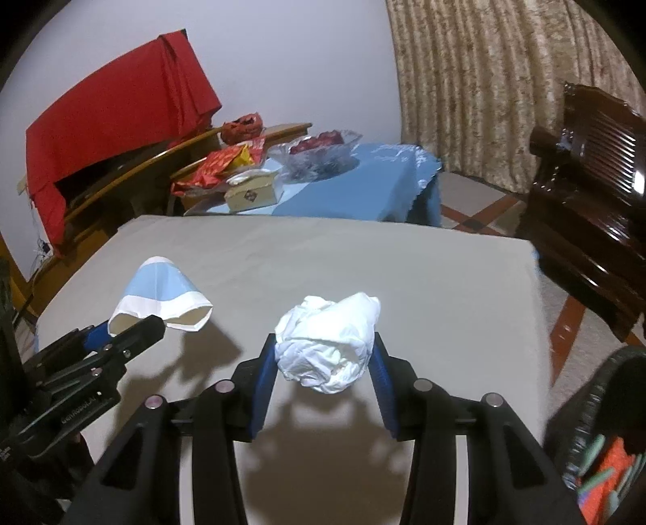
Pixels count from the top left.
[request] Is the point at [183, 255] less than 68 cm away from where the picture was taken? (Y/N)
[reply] Y
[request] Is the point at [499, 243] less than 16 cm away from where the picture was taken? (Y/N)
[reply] N
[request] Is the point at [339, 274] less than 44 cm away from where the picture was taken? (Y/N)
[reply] Y
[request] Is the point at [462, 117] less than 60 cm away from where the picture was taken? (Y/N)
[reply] N
